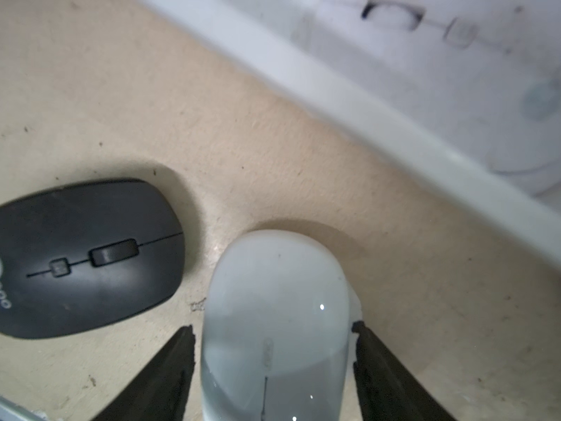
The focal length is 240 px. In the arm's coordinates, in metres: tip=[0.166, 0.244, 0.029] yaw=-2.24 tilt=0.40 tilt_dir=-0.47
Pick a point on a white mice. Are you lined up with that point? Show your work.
White mice: at (267, 334)
Going straight down, the gripper lands at: (275, 343)
Offset right in the image ~ -0.001 m
Offset up in the image ~ 0.012 m
Image right, in the arm's axes = (cos(yaw), sin(yaw)) = (cos(-2.24), sin(-2.24)) = (-0.620, -0.784)
Image up, in the arm's axes = (-sin(yaw), cos(yaw)) = (0.784, -0.620)
Move = offset right * image right + offset up * image up = -0.001 * (-0.620, -0.784) + 0.012 * (0.784, -0.620) = (0.010, -0.007) m
New position = tip + move = (0.166, 0.244) + (0.010, -0.007) = (0.176, 0.237) m
Length of the move = sqrt(0.010**2 + (-0.007)**2) = 0.012 m
Lined up (within 0.02 m)? 0.012 < 0.02, so yes
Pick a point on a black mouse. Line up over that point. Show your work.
Black mouse: at (73, 258)
Going straight down, the gripper lands at: (275, 343)
Offset right in the image ~ -0.083 m
Offset up in the image ~ 0.031 m
Image right, in the arm's axes = (cos(yaw), sin(yaw)) = (cos(-2.24), sin(-2.24)) = (-0.620, -0.784)
Image up, in the arm's axes = (-sin(yaw), cos(yaw)) = (0.784, -0.620)
Move = offset right * image right + offset up * image up = -0.083 * (-0.620, -0.784) + 0.031 * (0.784, -0.620) = (0.076, 0.046) m
New position = tip + move = (0.166, 0.244) + (0.076, 0.046) = (0.242, 0.290) m
Length of the move = sqrt(0.076**2 + 0.046**2) = 0.089 m
Lined up to begin with (within 0.02 m)? 0.089 >= 0.02, so no
